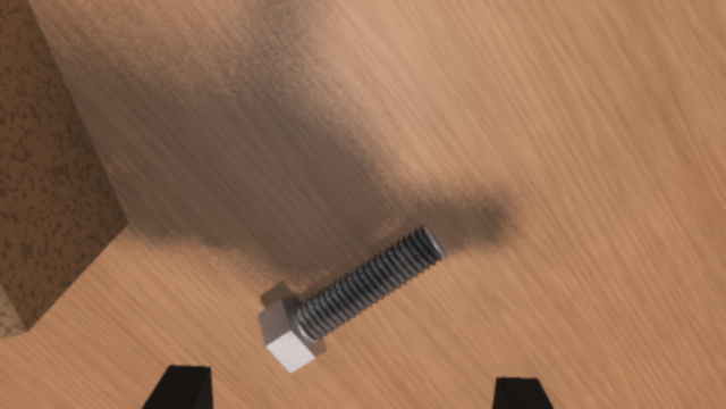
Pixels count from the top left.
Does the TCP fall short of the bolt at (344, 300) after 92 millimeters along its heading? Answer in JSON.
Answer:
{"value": false}
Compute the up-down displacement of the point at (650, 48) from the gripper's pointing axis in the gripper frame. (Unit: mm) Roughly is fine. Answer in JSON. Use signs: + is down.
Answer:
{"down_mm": -77}
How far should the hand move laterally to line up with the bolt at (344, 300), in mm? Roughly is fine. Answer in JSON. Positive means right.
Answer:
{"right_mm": -5}
